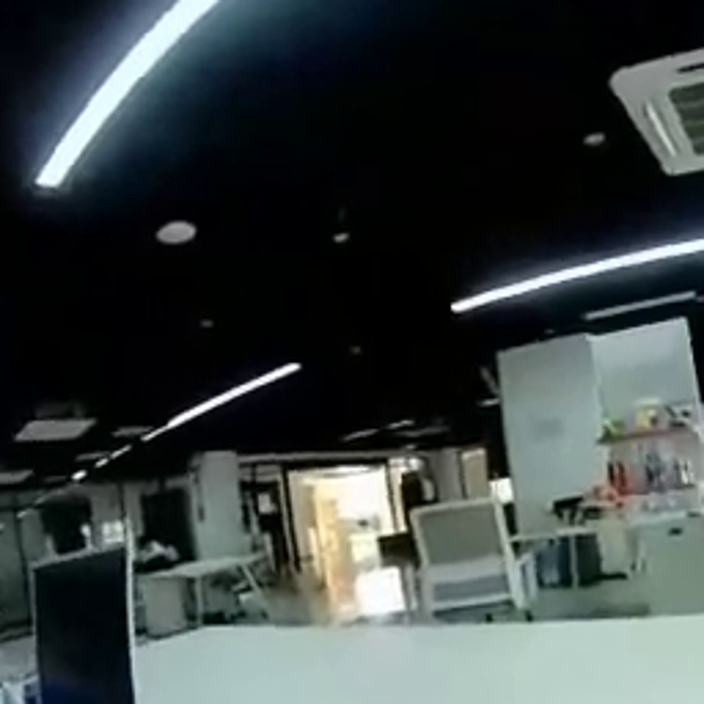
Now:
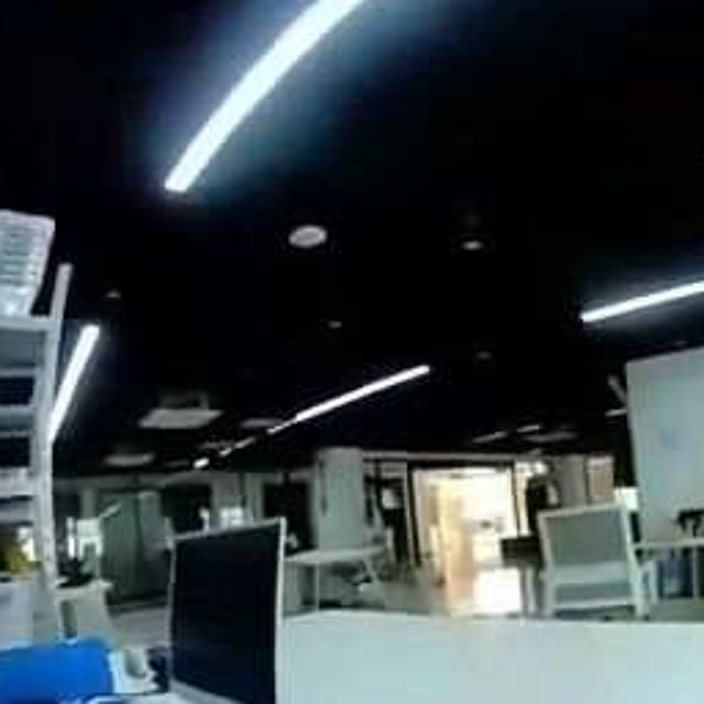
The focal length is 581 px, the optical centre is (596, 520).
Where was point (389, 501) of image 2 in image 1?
[265, 506]
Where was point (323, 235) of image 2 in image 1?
[191, 230]
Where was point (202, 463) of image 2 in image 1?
[79, 476]
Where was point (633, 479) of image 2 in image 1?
[508, 471]
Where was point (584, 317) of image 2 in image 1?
[455, 307]
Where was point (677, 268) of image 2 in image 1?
[551, 255]
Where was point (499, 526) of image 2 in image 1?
[375, 524]
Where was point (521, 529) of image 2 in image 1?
[397, 526]
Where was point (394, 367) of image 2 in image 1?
[265, 366]
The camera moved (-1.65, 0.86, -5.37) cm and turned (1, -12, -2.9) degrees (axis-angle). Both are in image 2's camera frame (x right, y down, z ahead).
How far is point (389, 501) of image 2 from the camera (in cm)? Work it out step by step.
Same point in image 1: (265, 506)
Lens distortion: too large to triangulate
Depth ≈ 499.1 cm
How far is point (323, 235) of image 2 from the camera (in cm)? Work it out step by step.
Same point in image 1: (191, 230)
Lens distortion: too large to triangulate
Depth ≈ 270.6 cm
